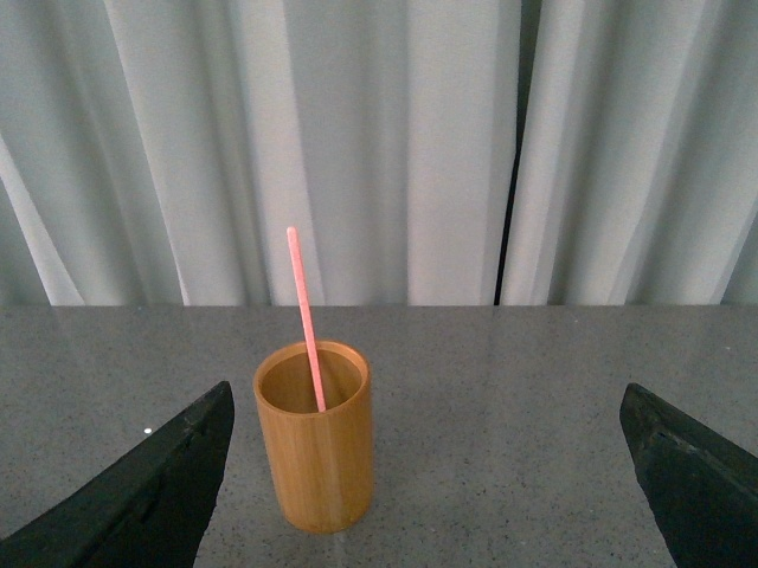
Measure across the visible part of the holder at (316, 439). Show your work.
True span ≈ 7.6 cm
Edge pixels: (264, 439), (372, 434)
Span in pixels = √((372 - 264)² + (439 - 434)²) = 108 px
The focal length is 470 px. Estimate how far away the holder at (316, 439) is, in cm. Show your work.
Distance from the camera = focal length × true span / span in pixels = 470 × 7.6 / 108 = 33.1 cm
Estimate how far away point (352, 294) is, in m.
0.66
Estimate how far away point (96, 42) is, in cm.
53.2
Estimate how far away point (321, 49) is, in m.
0.48
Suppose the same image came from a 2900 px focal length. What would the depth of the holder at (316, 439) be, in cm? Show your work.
Distance from the camera = focal length × true span / span in pixels = 2900 × 7.6 / 108 = 204.1 cm
